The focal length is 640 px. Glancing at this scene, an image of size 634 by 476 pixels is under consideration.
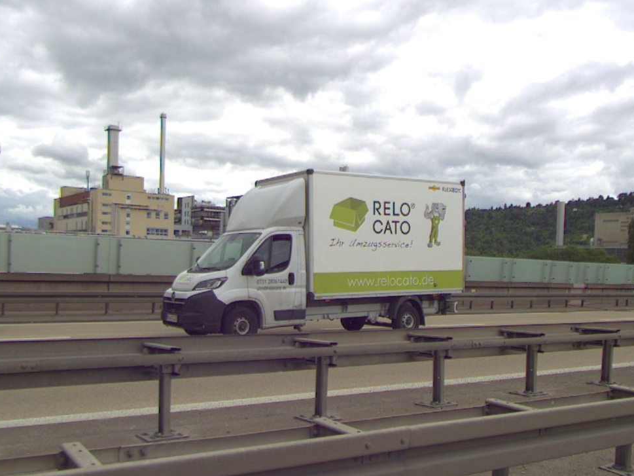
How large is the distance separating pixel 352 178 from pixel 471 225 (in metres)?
3.58

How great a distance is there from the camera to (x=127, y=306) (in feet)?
59.1

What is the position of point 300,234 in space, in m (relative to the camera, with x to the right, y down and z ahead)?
(-0.33, -0.07, 12.57)

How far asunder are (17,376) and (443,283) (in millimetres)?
11356

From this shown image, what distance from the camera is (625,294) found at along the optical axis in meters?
35.7

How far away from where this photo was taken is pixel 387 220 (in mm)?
13512

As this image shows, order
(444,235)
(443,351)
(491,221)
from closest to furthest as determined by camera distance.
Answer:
1. (443,351)
2. (444,235)
3. (491,221)

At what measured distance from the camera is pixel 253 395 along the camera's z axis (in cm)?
621

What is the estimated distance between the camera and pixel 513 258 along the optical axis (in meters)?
29.5

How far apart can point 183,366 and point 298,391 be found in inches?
78.8

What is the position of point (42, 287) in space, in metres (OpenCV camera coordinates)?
(-5.68, 0.97, 13.01)

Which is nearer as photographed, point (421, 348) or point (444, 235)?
point (421, 348)

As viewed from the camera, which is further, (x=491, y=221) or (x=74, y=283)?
(x=74, y=283)

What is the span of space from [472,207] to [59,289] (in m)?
10.5

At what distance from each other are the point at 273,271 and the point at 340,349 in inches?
270

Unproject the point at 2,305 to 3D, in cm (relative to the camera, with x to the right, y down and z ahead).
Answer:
(-628, 129, 1247)

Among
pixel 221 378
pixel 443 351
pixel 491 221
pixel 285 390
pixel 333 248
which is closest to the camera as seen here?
pixel 443 351

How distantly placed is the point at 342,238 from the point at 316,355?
7.79 metres

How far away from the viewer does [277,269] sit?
12.1m

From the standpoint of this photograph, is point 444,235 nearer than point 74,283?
Yes

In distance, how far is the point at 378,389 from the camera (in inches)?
251

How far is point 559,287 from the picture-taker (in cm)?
2923

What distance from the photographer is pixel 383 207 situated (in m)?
13.5
